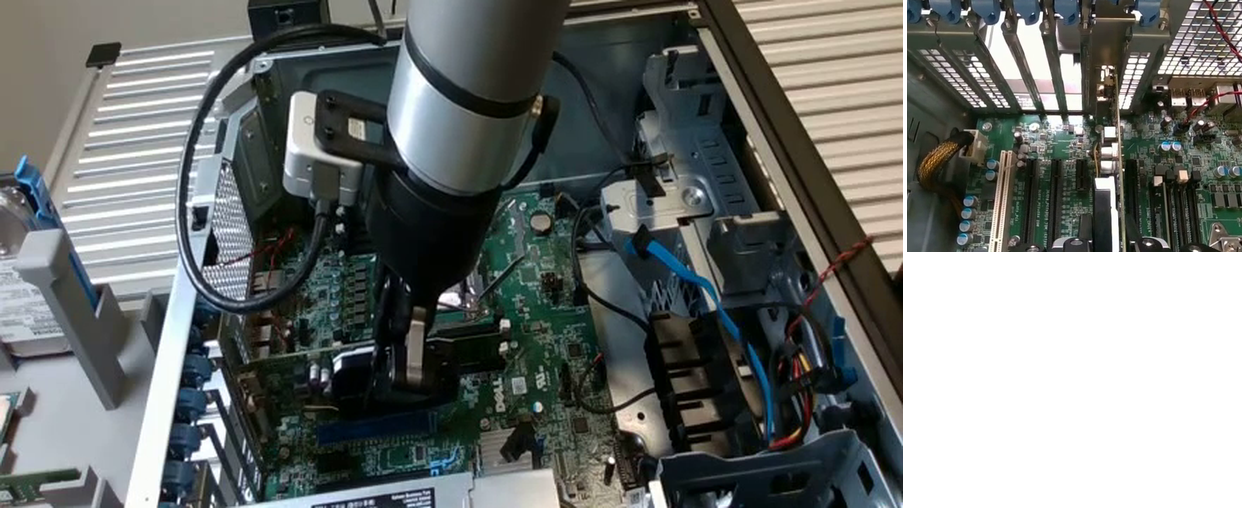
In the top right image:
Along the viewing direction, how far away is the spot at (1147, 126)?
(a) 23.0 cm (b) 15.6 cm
a
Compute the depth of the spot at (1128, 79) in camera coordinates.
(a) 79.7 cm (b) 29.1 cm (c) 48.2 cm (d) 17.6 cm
d
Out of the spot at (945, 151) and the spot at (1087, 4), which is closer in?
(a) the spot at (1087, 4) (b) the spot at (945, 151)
a
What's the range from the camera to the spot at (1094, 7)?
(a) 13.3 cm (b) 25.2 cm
a
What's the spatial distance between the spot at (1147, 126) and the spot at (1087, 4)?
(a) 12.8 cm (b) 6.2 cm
a
